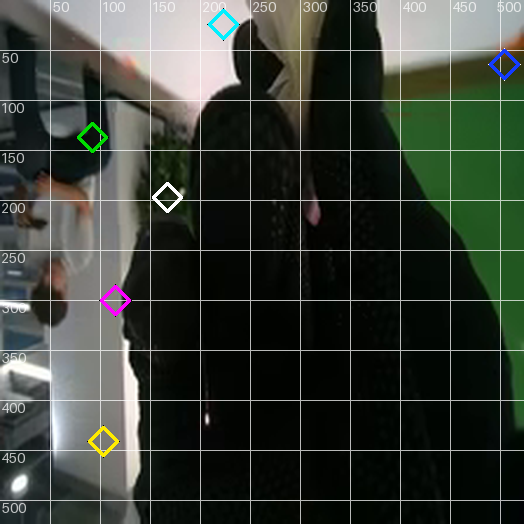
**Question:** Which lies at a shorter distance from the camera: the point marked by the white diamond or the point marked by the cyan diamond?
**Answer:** the point marked by the cyan diamond

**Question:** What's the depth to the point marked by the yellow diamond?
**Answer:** ~2.53 m

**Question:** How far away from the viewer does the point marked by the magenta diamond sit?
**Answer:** ~2.47 m

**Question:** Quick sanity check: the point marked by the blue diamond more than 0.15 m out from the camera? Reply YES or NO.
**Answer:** YES

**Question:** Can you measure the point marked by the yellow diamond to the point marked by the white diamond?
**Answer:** ~1.46 m

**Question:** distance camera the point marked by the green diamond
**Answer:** ~1.67 m

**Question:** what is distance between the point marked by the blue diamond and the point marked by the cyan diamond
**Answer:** ~0.25 m

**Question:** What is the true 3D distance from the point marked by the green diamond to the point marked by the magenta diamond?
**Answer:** ~1.07 m

